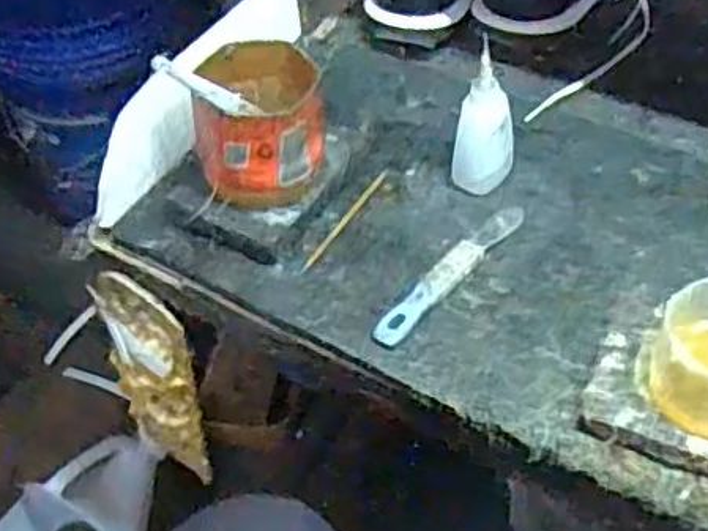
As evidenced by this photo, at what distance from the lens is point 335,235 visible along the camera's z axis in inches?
23.29

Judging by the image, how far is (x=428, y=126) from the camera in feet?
2.124

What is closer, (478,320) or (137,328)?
(478,320)

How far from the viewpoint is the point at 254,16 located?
2.234 ft

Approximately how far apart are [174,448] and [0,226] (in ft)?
2.208

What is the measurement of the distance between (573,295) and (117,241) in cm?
29.7

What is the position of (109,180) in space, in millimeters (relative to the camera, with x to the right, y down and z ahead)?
(-163, -57, 607)

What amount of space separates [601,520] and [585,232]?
0.181 m

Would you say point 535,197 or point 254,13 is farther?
point 254,13

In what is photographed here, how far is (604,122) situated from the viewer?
64.0cm

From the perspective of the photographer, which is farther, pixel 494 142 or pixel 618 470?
pixel 494 142

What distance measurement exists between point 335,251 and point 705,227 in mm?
233

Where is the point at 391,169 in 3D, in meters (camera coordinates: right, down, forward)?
(0.026, -0.066, 0.627)

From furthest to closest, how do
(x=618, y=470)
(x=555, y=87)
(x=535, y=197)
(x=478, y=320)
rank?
1. (x=555, y=87)
2. (x=535, y=197)
3. (x=478, y=320)
4. (x=618, y=470)

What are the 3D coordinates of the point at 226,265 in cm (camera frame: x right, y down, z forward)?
(-8.1, 0.0, 57.7)

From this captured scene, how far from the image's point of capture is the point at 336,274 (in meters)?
0.568

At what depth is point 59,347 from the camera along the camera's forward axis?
1.290 meters

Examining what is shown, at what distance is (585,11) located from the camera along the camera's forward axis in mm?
693

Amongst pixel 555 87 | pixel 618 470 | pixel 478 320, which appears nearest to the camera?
pixel 618 470

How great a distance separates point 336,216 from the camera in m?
0.601

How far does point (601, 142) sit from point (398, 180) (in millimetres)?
141

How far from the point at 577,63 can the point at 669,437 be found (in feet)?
1.049

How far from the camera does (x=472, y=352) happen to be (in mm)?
527
